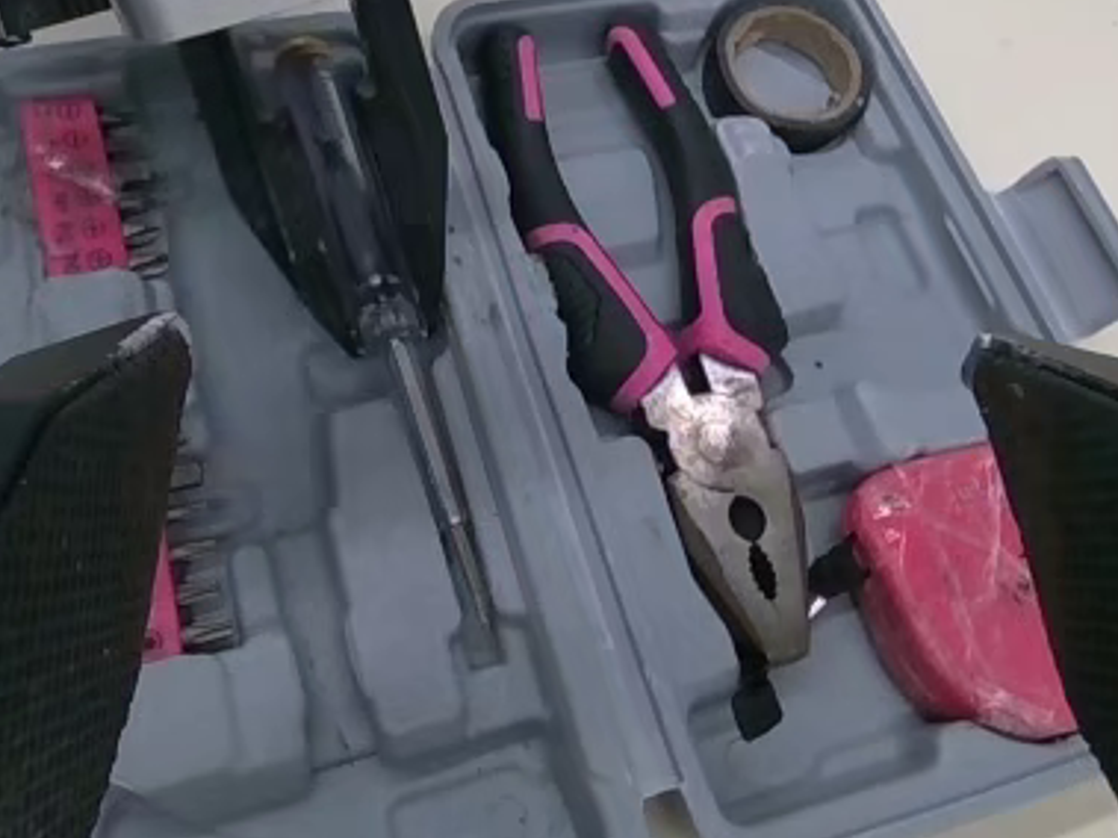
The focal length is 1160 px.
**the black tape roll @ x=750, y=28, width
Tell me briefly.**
roughly 41 millimeters

